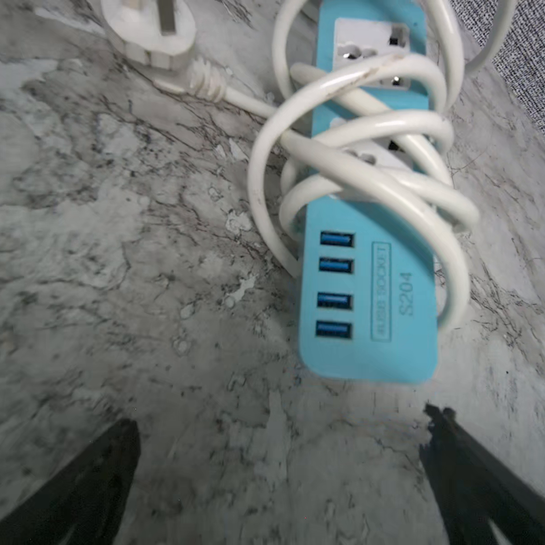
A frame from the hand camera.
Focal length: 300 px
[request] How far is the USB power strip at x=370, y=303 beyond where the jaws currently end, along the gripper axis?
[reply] Approx. 2.9 centimetres.
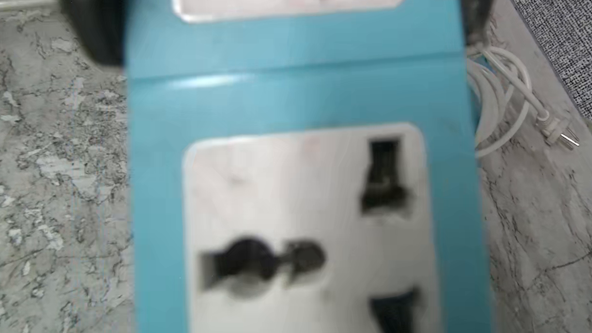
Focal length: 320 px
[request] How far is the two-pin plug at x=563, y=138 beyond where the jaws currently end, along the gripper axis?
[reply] Approx. 31.3 centimetres.
